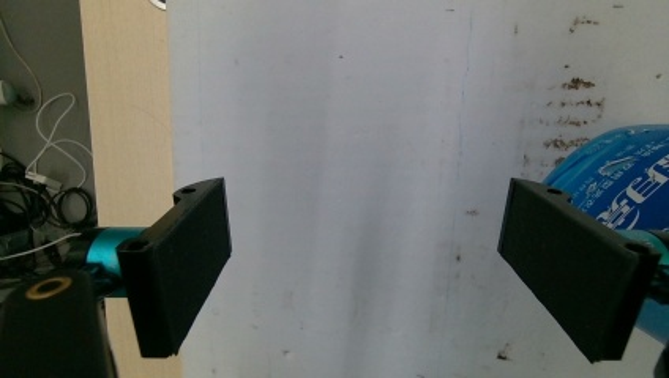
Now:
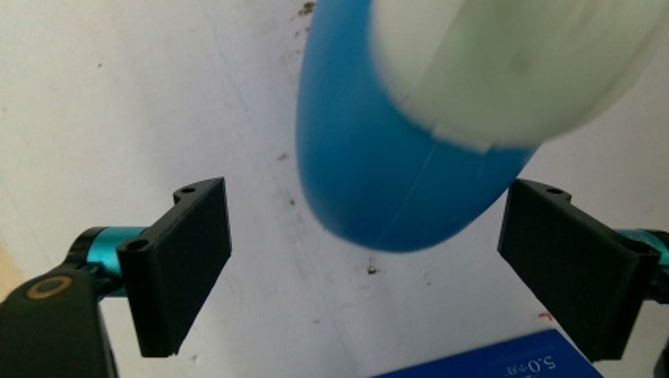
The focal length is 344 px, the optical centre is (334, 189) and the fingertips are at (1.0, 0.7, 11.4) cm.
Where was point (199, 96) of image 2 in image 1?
[419, 122]
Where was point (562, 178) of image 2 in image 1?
out of view
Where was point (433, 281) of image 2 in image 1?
out of view
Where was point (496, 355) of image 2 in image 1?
out of view
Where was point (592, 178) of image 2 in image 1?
out of view
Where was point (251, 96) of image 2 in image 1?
[471, 144]
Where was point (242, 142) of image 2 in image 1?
[439, 182]
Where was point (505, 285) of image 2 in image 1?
out of view
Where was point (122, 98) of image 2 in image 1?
[346, 94]
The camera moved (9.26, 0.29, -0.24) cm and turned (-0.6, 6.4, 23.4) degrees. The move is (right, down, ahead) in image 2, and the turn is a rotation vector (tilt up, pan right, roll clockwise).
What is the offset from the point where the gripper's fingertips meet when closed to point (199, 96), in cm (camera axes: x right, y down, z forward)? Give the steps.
Match in image 1: (419, 122)
Lens distortion: small
With the camera's turn undone = (419, 122) rotated by (0.6, -6.4, -23.4) degrees = (347, 99)
Shift in x = 347 - 199 = 148 px
Pixels from centre = 347 - 334 = 13 px
Depth = (focal length × move right - pixels from centre × move ahead) / shift = (344 × 9.26 - 13 × (-0.24)) / 148 = (3185.44 - (-3.12)) / 148 = 3188.56 / 148 = 21.5 cm
Right of the camera = (x - centre x) × depth / focal length = (199 - 334) × 21.5 / 344 = -8.4 cm
Down from the camera = (y - centre y) × depth / focal length = (96 - 189) × 21.5 / 344 = -5.8 cm
From the fingertips = (right, down, depth) - fingertips = (-8.4, -5.8, 21.5) - (1.0, 0.7, 11.4) = (-9.4, -6.5, 10.1) cm
Between the fingers? no
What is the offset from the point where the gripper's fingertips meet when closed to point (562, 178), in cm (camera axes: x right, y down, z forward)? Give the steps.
Match in image 1: out of view, so can't triangulate
Depth ≈ 22.4 cm
Right of the camera ≈ 15.0 cm
Down from the camera ≈ -0.7 cm
From the fingertips = (right, down, depth) - fingertips = (15.0, -0.7, 22.4) - (1.0, 0.7, 11.4) = (14.0, -1.4, 11.0) cm
Between the fingers? no
